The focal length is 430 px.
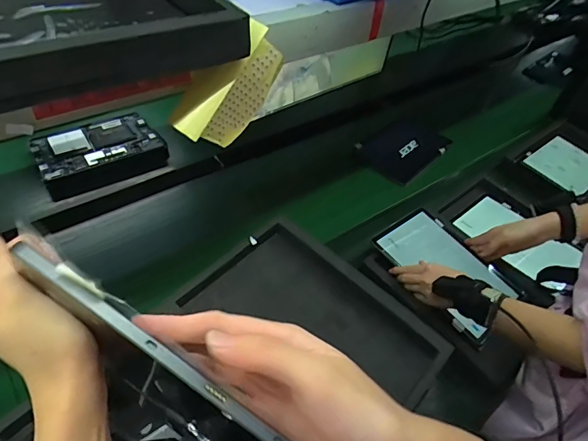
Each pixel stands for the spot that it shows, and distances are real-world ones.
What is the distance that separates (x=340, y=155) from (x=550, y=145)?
641mm

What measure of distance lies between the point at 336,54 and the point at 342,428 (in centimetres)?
104.8

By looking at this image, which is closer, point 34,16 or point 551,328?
point 34,16

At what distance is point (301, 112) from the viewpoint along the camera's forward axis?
4.806 feet

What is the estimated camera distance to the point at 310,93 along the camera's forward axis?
110.7cm

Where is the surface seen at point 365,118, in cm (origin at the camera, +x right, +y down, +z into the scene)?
(23.0, -32.6, 138.4)

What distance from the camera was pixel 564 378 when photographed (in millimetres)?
655

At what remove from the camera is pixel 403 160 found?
3.776 feet

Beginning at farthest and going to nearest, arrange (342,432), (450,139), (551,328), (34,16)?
(450,139) > (551,328) > (34,16) > (342,432)

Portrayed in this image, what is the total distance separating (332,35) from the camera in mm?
532

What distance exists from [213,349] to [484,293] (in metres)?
0.573

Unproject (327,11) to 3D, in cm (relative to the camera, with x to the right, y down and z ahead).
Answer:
(3.9, -24.7, 51.2)

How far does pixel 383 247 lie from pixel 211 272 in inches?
14.56

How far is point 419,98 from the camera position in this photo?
121.7cm

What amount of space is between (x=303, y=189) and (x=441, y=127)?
51.7 centimetres

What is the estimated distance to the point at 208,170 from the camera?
3.484 ft

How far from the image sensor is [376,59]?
4.171ft

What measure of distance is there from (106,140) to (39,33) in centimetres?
71.9

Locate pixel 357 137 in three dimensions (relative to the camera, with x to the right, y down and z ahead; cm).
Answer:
(20.7, -27.2, 141.9)

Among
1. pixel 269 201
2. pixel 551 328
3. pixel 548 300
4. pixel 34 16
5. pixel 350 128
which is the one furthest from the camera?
pixel 269 201

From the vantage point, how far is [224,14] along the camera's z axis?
0.371m

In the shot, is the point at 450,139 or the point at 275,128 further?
the point at 275,128

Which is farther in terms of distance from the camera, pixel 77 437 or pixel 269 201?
pixel 269 201
